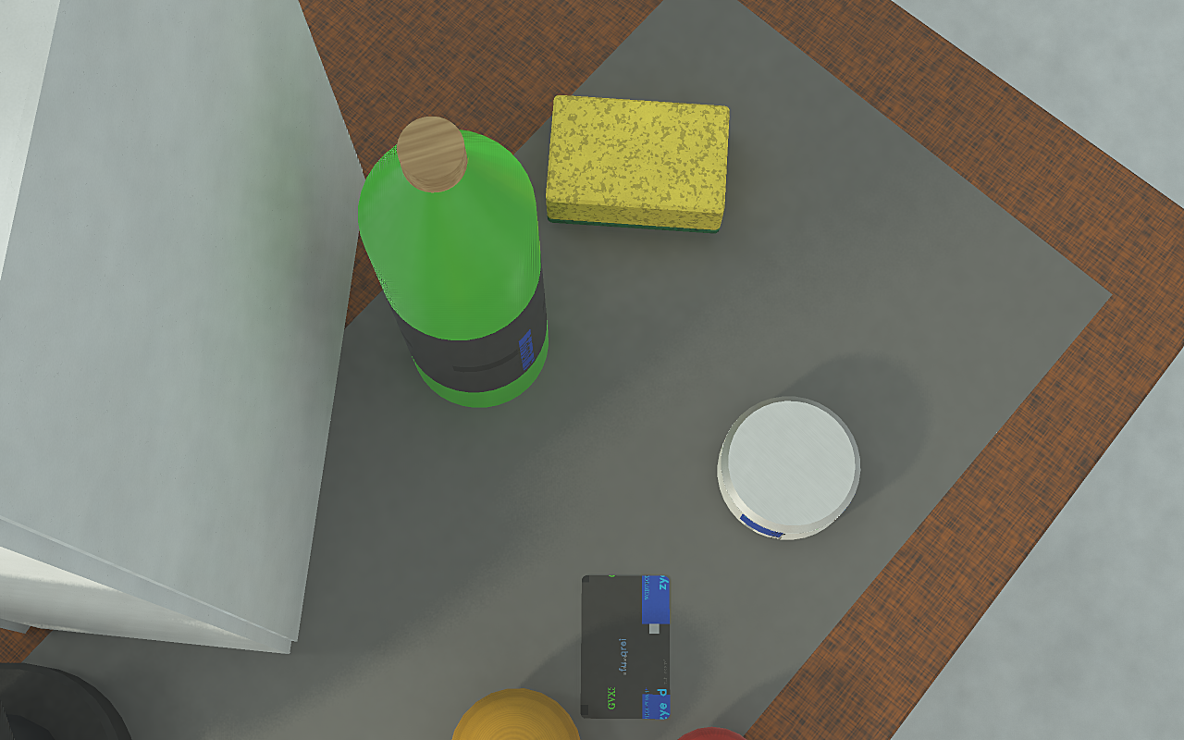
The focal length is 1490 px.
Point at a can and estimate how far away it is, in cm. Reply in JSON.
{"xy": [788, 467], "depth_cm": 90.3}
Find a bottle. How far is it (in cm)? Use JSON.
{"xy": [459, 260], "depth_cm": 70.7}
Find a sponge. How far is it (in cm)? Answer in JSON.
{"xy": [637, 164], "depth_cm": 94.7}
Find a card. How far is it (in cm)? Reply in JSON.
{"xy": [625, 647], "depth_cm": 90.9}
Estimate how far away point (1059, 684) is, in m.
1.52
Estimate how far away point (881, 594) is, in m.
0.92
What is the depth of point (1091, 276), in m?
0.97
